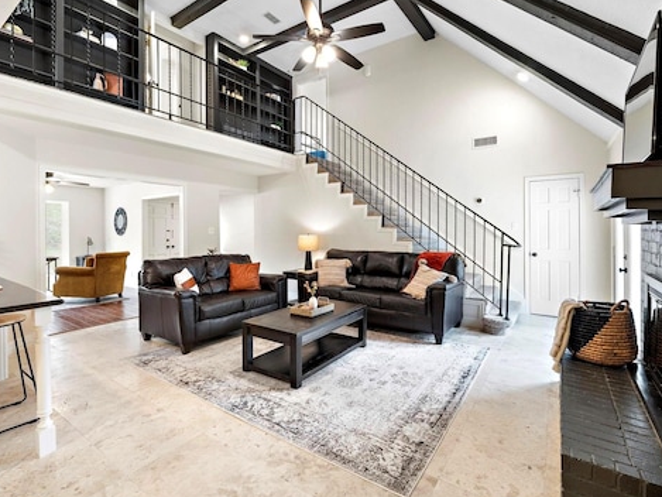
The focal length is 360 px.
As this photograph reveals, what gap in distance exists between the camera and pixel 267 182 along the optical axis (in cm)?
726

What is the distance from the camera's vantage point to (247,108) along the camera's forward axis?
25.3 ft

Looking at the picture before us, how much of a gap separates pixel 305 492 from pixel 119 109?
14.0ft

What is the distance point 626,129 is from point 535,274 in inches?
140

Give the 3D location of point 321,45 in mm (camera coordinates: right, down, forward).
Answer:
(-106, -2178, 3790)

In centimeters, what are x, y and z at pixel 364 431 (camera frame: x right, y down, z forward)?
(21, 115, 238)

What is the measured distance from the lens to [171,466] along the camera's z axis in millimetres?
2047

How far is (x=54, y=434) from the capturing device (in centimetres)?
218

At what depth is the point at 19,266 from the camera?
4.12 metres

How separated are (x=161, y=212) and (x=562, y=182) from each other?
26.5ft

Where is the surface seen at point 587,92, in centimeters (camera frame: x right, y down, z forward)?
(269, -164, 373)

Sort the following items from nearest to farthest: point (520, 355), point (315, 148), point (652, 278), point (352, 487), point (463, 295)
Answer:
1. point (352, 487)
2. point (652, 278)
3. point (520, 355)
4. point (463, 295)
5. point (315, 148)

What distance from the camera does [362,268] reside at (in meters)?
5.38

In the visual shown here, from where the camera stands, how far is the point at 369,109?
276 inches

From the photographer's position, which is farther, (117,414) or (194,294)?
(194,294)

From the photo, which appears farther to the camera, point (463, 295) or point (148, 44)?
point (148, 44)

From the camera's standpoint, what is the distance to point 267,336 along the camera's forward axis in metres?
3.09

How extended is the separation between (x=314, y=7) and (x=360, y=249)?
12.0 ft

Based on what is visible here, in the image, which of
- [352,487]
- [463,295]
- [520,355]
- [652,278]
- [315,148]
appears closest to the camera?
[352,487]

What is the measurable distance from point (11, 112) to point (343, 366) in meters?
4.08

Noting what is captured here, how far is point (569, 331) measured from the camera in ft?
9.15

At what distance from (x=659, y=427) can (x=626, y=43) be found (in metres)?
2.31

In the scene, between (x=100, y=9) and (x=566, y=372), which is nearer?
(x=566, y=372)
